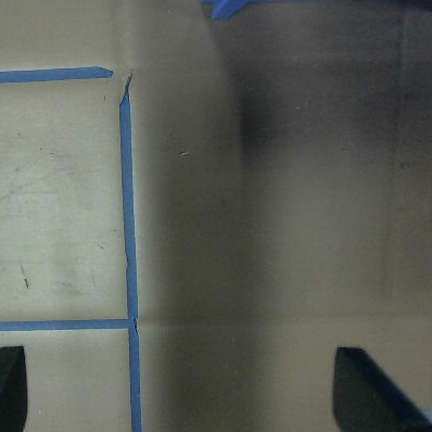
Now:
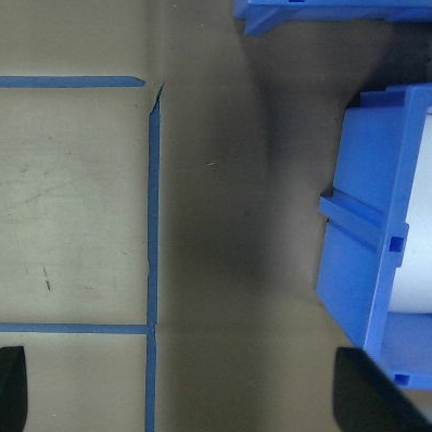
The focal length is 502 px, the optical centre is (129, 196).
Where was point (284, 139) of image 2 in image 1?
[258, 125]
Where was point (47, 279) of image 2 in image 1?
[25, 277]
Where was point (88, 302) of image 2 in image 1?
[68, 298]
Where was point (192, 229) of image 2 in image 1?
[169, 220]
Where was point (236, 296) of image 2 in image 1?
[216, 287]
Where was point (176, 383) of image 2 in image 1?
[161, 376]
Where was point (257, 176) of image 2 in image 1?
[233, 164]
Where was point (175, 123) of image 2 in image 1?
[146, 113]
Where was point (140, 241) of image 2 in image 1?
[117, 235]
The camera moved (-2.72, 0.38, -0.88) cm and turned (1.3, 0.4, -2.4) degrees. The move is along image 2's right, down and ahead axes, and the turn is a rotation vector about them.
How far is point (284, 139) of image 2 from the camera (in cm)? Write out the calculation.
Match in image 1: (258, 125)
Lens distortion: small
Without the rotation = (258, 125) rotated by (-1.3, -0.4, 2.4) degrees = (257, 142)
Parallax in x = 257 - 284 = -27 px
Pixels from centre = 257 - 129 = 128 px
Depth = (focal length × move right - pixels from centre × move ahead) / parallax = (502 × (-2.72) - 128 × (-0.88)) / (-27) = (-1365.44 - (-112.64)) / (-27) = -1252.8 / (-27) = 46.4 cm
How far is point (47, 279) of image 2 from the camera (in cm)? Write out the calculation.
Match in image 1: (25, 277)
Lens distortion: small
Without the rotation = (25, 277) rotated by (-1.3, -0.4, 2.4) degrees = (17, 284)
Parallax in x = 17 - 47 = -30 px
Pixels from centre = 17 - 129 = -112 px
Depth = (focal length × move right - pixels from centre × move ahead) / parallax = (502 × (-2.72) - (-112) × (-0.88)) / (-30) = (-1365.44 - 98.56) / (-30) = -1464 / (-30) = 48.8 cm
